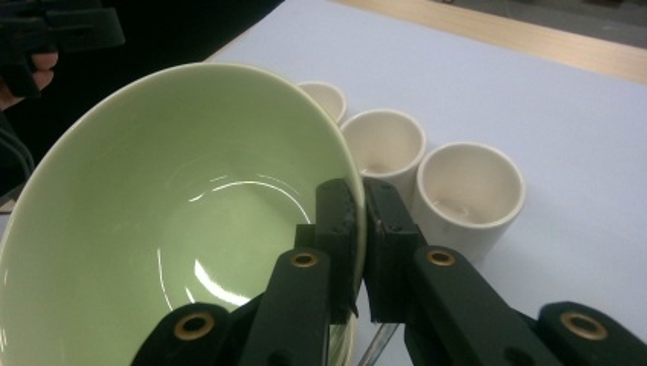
Q: Distance of the spot at (160, 38) from the lens? No need to be exact.
A: Approximately 25 in.
Q: Distance of the spot at (122, 339) from the lens? No need to be exact.
A: Approximately 5 in.
Q: Distance of the spot at (362, 48) from the lens? No need to be exact.
A: Approximately 16 in.
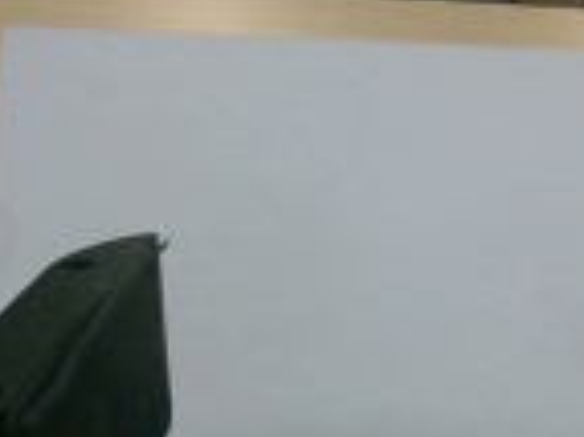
Q: Distance of the spot at (238, 51) from the lens? No need to be exact.
A: Approximately 15 in.
Q: Distance of the spot at (320, 361) from the lens? No need to be exact.
A: Approximately 10 in.
Q: Distance of the spot at (532, 161) from the lens? No need to be exact.
A: Approximately 13 in.
